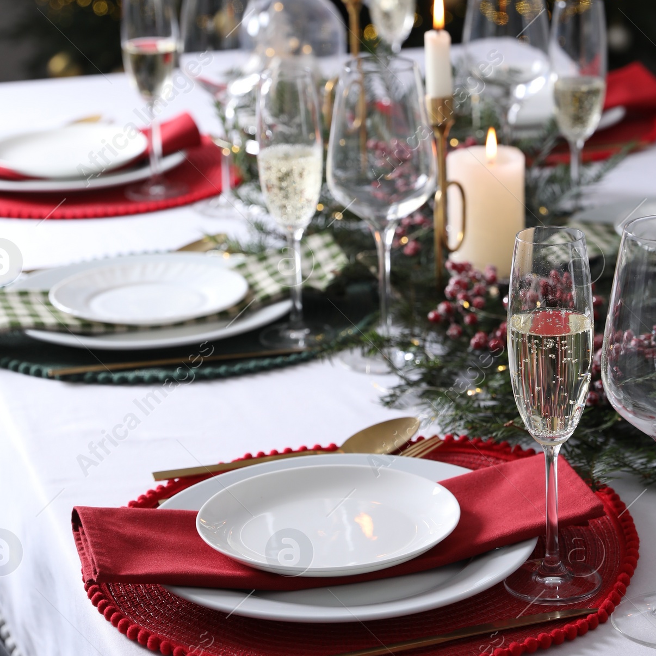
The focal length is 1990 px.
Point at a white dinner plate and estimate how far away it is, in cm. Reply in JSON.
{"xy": [355, 594], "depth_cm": 125.9}
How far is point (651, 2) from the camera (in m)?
4.589
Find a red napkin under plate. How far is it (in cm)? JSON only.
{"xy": [203, 566], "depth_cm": 126.2}
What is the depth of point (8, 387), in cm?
161.9
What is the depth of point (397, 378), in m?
1.626
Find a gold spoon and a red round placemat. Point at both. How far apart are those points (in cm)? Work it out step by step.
Gold spoon: at (355, 442), depth ≈ 147.2 cm
Red round placemat: at (312, 642), depth ≈ 123.5 cm
Difference in the image plane ≈ 8.7 cm
Depth difference = 147.2 - 123.5 = 23.7 cm
Total distance = √(difference in the image plane² + depth difference²) = √(8.7² + 23.7²) = 25.2 cm
